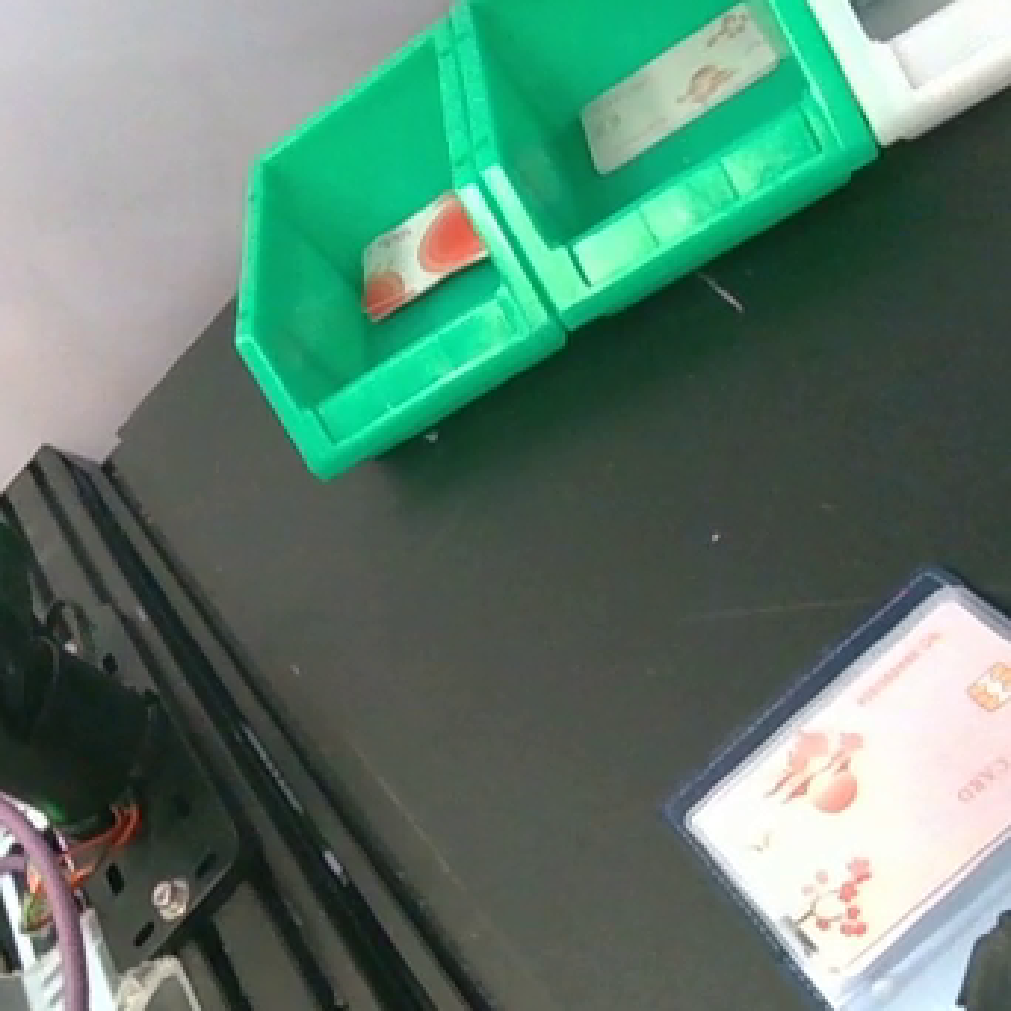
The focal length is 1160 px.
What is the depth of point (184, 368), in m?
0.685
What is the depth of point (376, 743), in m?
0.423
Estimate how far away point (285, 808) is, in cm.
44.3
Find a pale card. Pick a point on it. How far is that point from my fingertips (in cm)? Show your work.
Where the fingertips would meet: at (423, 973), depth ≈ 9.6 cm
Pale card: at (950, 731), depth ≈ 28.4 cm
Ahead = object depth − fingertip depth = 28.4 − 9.6 = 18.8 cm
Right of the fingertips ≈ 13.6 cm
Down from the fingertips ≈ 0.6 cm
Total distance = √(ahead² + right² + down²) = √(18.8² + 13.6² + 0.6²) = 23.2 cm
